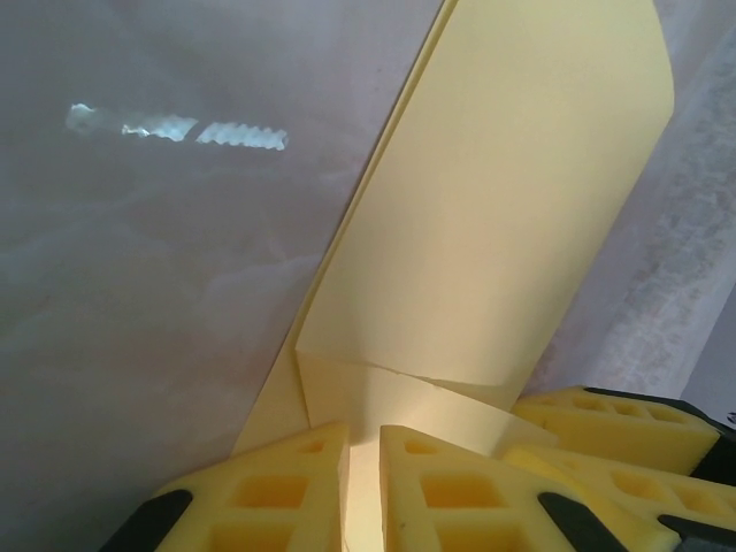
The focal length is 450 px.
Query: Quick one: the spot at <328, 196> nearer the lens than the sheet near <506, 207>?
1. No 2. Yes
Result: 2.
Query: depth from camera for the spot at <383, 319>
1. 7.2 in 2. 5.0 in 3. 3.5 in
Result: 3.
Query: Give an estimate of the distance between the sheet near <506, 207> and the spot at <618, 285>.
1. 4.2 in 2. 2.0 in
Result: 1.
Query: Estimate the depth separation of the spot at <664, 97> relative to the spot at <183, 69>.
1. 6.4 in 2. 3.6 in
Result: 2.
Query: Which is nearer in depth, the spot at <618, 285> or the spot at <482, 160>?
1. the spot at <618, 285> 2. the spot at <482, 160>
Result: 2.
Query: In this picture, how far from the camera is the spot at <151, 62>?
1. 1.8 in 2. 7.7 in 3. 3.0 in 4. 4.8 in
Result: 1.
